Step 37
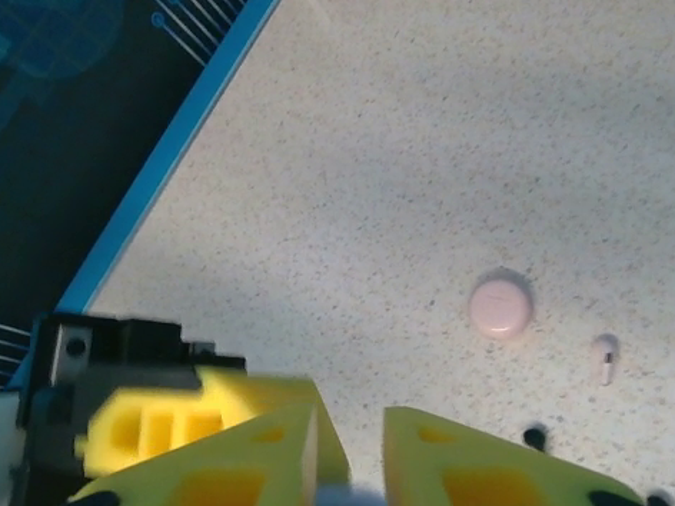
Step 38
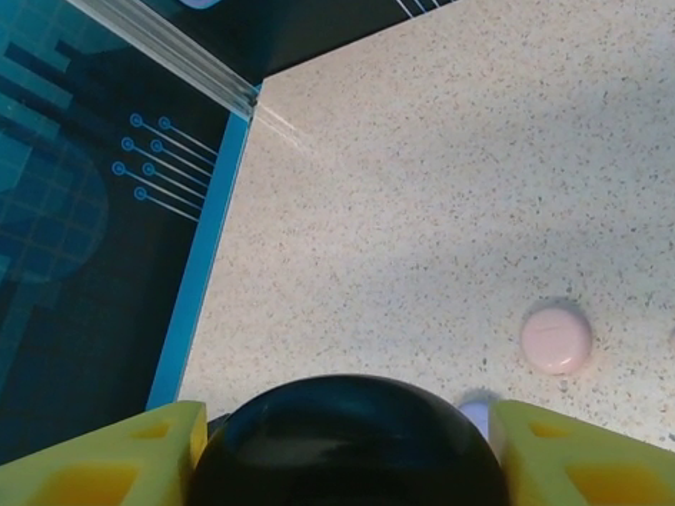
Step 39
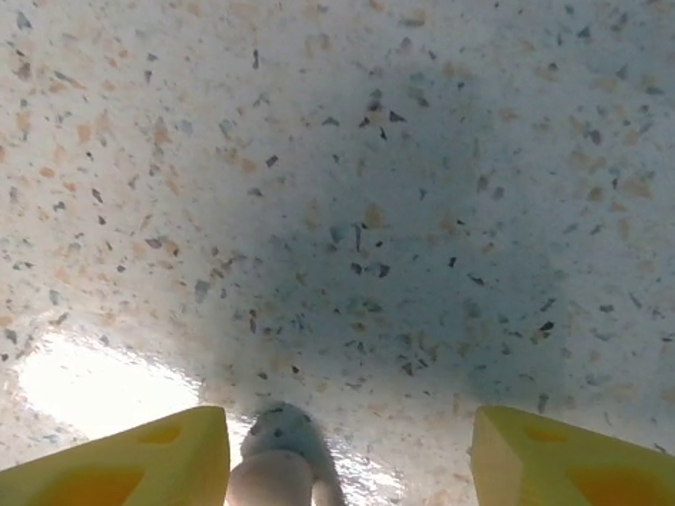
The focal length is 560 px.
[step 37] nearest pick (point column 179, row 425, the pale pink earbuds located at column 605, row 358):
Point column 179, row 425
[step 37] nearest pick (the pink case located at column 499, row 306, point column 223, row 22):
The pink case located at column 499, row 306
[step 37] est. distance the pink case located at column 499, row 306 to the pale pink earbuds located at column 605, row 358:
8.3 centimeters
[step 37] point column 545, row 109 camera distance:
50.9 centimeters
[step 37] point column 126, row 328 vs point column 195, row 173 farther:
Point column 195, row 173
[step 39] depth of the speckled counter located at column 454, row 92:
9.2 centimeters
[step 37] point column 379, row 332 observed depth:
50.0 centimeters
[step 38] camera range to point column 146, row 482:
6.8 centimeters
